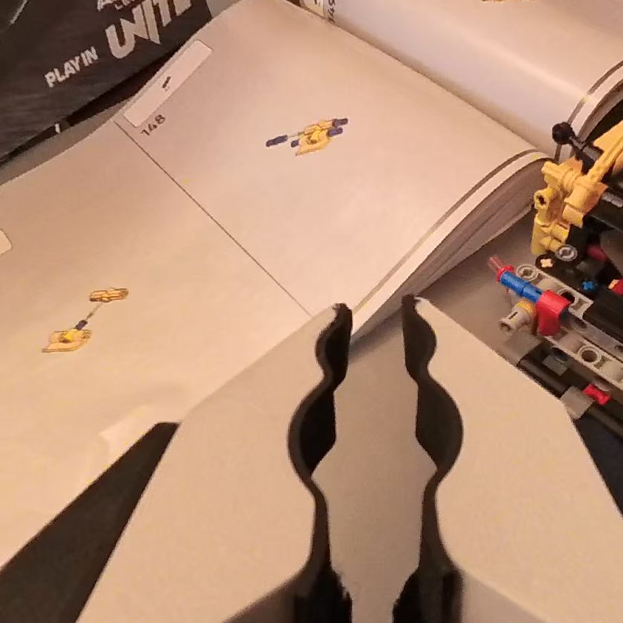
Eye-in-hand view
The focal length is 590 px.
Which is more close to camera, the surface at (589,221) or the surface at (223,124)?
The surface at (589,221)

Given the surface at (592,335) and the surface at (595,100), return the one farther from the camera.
The surface at (595,100)

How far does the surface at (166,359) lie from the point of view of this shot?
Approx. 0.232 m

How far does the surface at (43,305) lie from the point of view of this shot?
Approx. 0.263 m

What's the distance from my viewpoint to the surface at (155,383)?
Approx. 0.227 m

